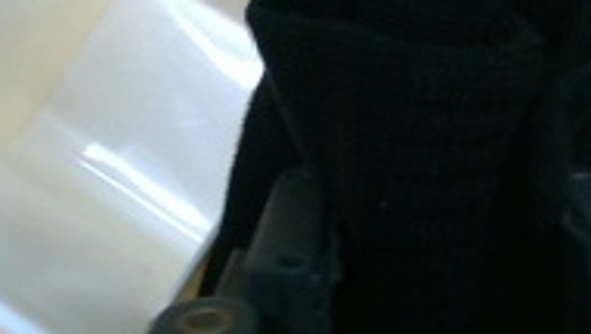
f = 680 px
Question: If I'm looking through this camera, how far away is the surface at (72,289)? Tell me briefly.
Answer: About 109 mm from the camera.

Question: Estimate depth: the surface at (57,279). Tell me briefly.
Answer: About 109 mm from the camera.

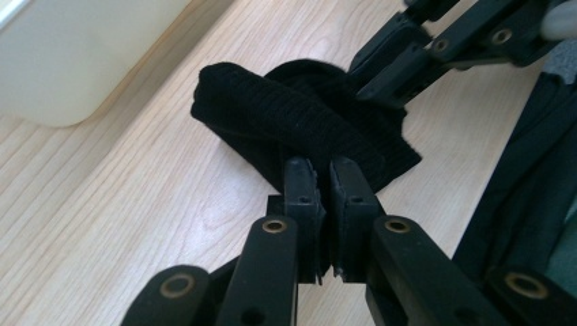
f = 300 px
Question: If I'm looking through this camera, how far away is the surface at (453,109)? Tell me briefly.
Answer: About 188 mm from the camera.

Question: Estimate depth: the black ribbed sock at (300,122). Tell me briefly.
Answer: About 92 mm from the camera.

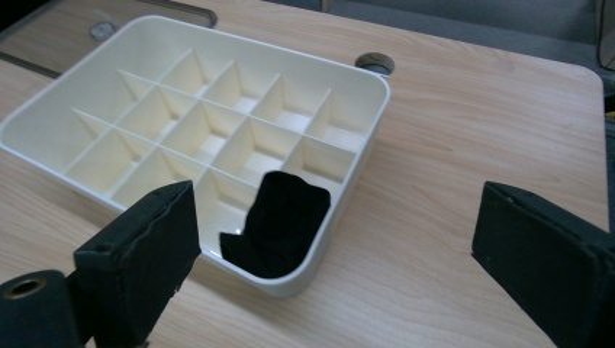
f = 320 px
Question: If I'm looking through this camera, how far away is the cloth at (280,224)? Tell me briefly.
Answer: About 225 mm from the camera.

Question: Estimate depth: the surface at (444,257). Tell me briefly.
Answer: About 260 mm from the camera.

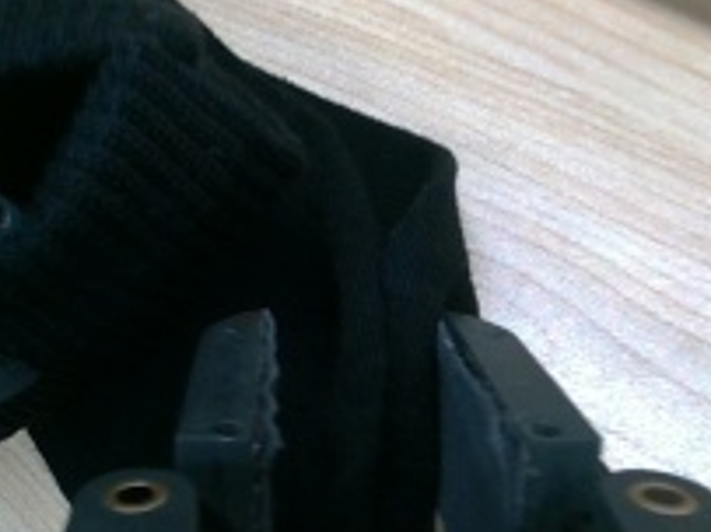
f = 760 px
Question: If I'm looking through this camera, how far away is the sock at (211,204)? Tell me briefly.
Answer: About 93 mm from the camera.

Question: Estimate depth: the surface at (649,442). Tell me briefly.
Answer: About 125 mm from the camera.

